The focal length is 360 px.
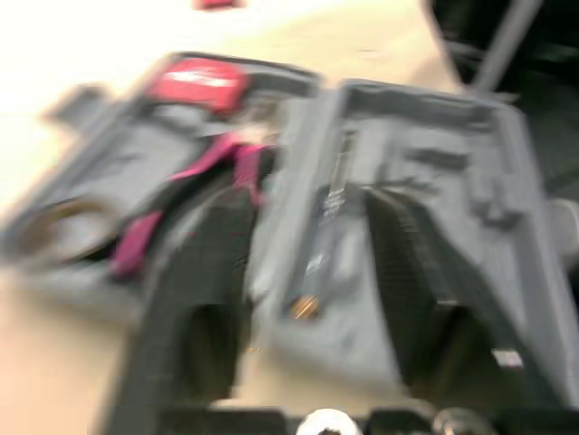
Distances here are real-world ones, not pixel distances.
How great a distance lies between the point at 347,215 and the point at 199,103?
121 millimetres

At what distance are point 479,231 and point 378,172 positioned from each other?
0.207ft

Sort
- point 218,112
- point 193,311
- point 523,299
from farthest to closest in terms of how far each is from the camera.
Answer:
point 218,112 → point 523,299 → point 193,311

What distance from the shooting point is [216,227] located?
0.073m

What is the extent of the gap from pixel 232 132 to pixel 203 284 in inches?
6.70

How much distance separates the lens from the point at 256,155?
19.7 centimetres

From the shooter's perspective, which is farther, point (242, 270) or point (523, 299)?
point (523, 299)

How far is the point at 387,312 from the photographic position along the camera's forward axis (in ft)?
0.244

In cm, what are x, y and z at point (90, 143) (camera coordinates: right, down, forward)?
(-11.6, -4.3, 20.4)

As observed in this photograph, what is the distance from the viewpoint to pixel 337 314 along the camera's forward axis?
159mm

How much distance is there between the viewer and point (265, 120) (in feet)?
0.745

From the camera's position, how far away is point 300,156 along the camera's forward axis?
0.657ft

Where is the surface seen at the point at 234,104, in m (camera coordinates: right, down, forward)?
(-0.037, -0.073, 0.232)

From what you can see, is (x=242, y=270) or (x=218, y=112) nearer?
(x=242, y=270)

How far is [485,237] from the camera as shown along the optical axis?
0.187 meters

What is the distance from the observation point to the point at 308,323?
0.155 meters

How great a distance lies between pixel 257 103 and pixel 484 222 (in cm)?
15.8

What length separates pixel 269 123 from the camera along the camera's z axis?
224 mm

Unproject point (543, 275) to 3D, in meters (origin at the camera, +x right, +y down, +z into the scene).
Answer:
(0.119, 0.027, 0.167)

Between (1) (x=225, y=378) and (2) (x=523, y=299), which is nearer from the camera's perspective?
(1) (x=225, y=378)

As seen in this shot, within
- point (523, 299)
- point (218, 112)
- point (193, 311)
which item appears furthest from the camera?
point (218, 112)
